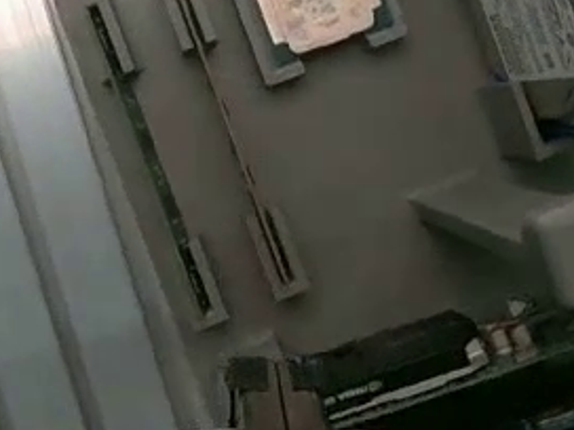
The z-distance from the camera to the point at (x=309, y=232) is 15 in.
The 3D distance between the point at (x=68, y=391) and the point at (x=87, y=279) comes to 2 in.
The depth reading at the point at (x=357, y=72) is 14 in.
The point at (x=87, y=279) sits 15 in from the camera.
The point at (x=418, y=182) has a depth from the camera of 15 in.
